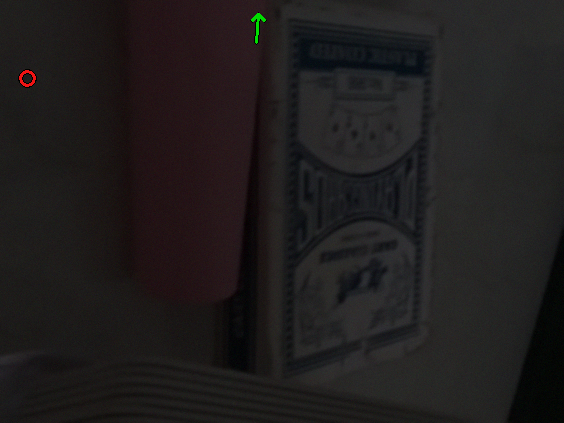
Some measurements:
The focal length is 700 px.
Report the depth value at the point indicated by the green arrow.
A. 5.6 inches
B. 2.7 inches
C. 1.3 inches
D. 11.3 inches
A
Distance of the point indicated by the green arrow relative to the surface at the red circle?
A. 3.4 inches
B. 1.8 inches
B
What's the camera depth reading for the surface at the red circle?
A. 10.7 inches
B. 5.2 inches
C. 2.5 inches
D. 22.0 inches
B
